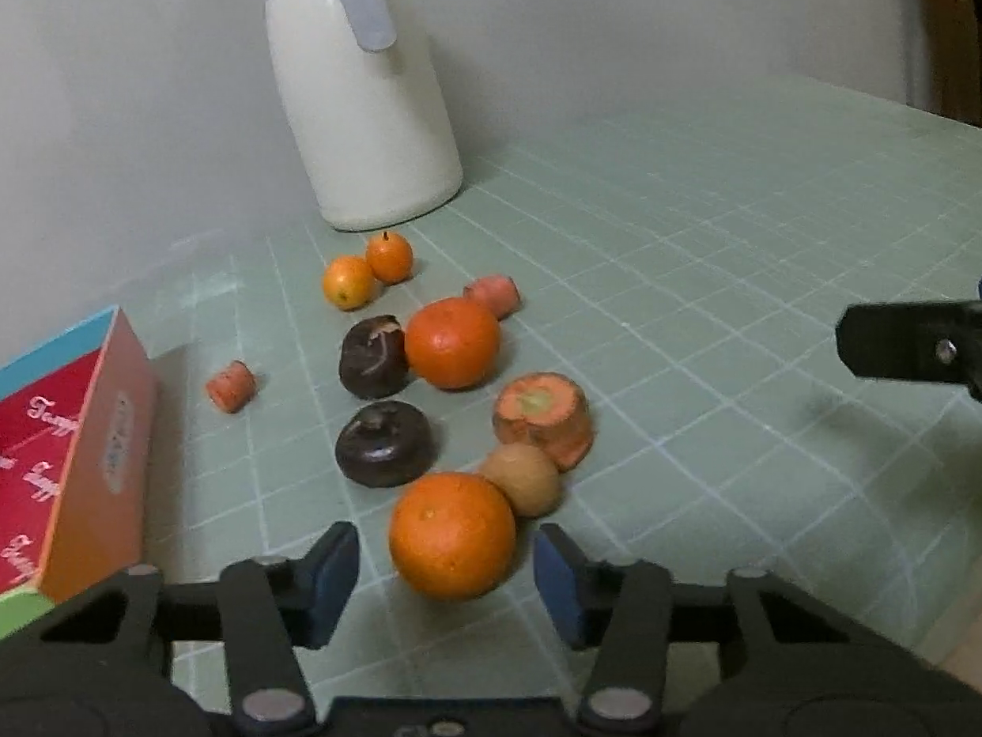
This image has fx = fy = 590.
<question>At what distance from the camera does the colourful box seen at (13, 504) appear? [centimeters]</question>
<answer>27.7 cm.</answer>
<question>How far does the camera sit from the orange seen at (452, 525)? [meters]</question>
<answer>0.162 m.</answer>
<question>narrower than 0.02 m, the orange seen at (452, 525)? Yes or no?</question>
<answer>No.</answer>
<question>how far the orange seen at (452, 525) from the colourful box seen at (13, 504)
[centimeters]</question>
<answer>28.8 cm.</answer>
